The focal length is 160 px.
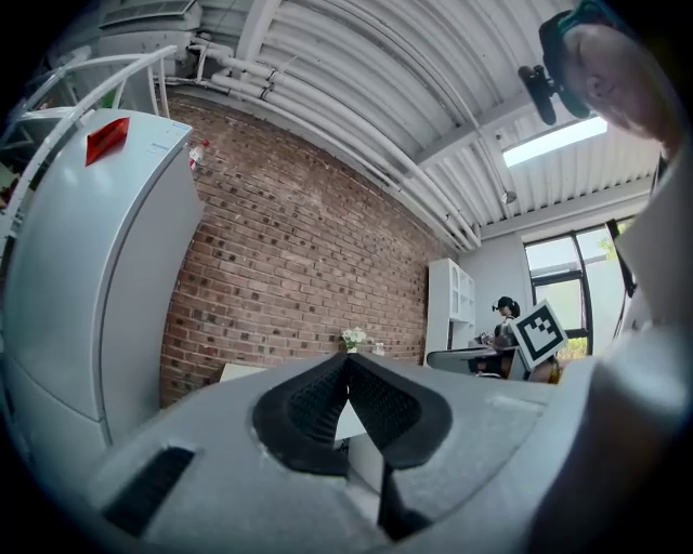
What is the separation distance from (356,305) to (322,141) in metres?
1.50

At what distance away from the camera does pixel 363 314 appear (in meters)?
1.28

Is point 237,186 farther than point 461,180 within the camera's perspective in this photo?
No

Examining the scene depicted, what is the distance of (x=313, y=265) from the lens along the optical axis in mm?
1106

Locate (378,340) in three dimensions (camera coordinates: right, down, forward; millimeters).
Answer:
(268, 575, 1326)

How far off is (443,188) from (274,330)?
2.52 meters

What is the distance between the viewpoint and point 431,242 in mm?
2133

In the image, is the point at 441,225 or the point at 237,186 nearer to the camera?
the point at 237,186

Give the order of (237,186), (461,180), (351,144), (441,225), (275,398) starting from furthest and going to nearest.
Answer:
(441,225)
(461,180)
(351,144)
(237,186)
(275,398)

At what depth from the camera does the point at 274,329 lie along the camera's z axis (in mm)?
897

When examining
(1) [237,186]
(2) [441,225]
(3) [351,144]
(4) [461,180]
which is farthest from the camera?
(2) [441,225]

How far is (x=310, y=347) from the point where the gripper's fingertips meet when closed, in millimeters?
1017

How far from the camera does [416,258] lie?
6.036 feet

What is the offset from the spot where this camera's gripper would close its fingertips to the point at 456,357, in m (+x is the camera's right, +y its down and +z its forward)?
(0.140, 0.061, 0.073)

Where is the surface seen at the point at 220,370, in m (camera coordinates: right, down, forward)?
(-0.689, 0.533, 0.684)

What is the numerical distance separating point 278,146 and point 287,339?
144.7 cm

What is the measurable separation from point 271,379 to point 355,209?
1.49 m

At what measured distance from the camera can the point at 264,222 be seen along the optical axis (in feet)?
3.14

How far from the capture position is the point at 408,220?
1.89 m

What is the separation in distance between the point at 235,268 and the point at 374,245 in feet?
3.65

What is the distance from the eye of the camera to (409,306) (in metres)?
1.63

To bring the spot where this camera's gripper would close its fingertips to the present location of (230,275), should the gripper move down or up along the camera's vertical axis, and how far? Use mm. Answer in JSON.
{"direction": "up", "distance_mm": 40}

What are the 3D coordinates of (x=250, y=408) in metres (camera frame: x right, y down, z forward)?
(-0.037, 0.053, 0.047)

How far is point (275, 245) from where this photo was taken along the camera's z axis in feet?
3.22

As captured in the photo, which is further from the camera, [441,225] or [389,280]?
[441,225]

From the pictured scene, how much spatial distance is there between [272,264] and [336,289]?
0.47 metres

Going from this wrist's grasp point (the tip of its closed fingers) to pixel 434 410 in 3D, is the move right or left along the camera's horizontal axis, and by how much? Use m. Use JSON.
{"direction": "right", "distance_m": 0.025}
